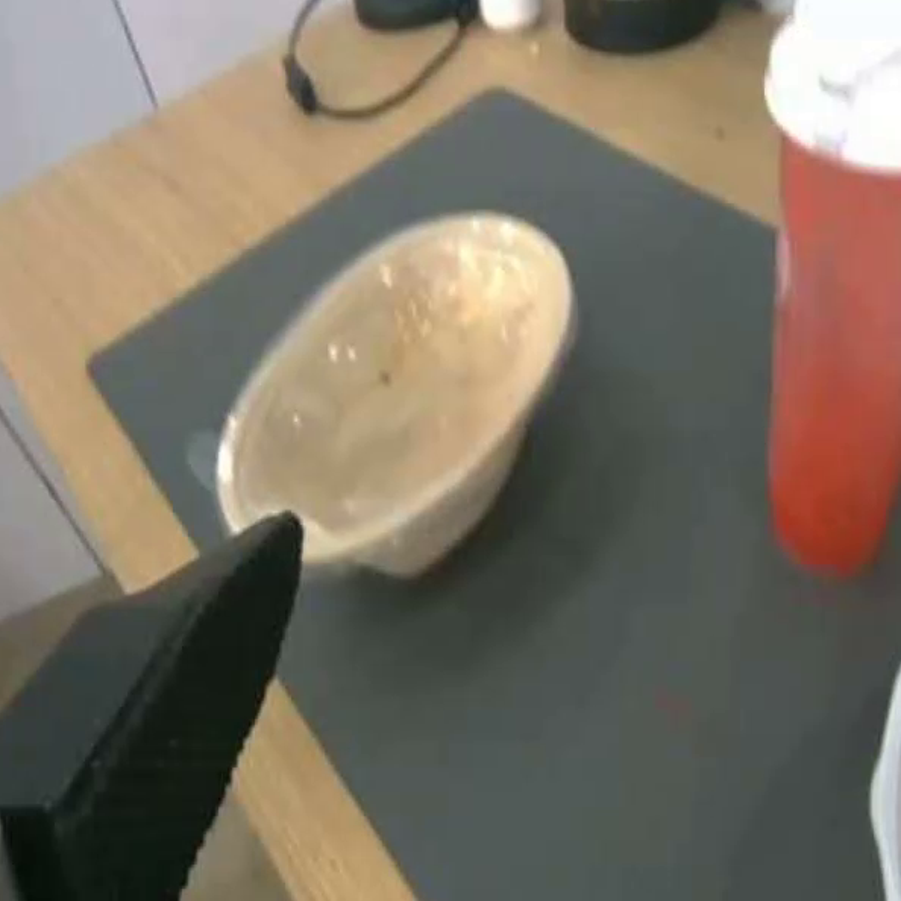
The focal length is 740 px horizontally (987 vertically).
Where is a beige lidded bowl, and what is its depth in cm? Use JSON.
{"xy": [402, 389], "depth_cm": 42.4}
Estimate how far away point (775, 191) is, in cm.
54.2
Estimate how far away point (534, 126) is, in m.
0.626
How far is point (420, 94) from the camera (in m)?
0.689
